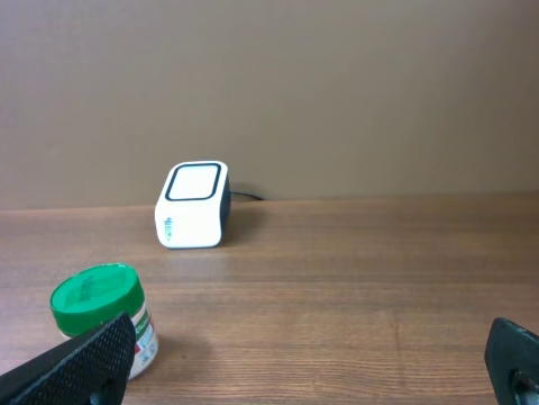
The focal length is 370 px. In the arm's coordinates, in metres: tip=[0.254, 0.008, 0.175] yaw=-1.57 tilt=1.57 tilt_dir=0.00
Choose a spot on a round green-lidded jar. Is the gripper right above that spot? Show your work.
Round green-lidded jar: at (101, 293)
Going straight down, the gripper lands: below the image
Gap right in the image ≈ -0.172 m
Gap up in the image ≈ 0.158 m
Image right, in the arm's axes = (cos(yaw), sin(yaw)) = (cos(-1.57), sin(-1.57)) = (0.001, -1.000)
Image up, in the arm's axes = (-sin(yaw), cos(yaw)) = (1.000, 0.001)
Move = gap right · image right + gap up · image up = -0.172 · (0.001, -1.000) + 0.158 · (1.000, 0.001) = (0.158, 0.172) m
Target = tip + move = (0.254, 0.008) + (0.158, 0.172) = (0.412, 0.180) m
Length of the move = √(0.158² + 0.172²) = 0.234 m
Lined up (within 0.02 m)? 0.234 ≥ 0.02, so no
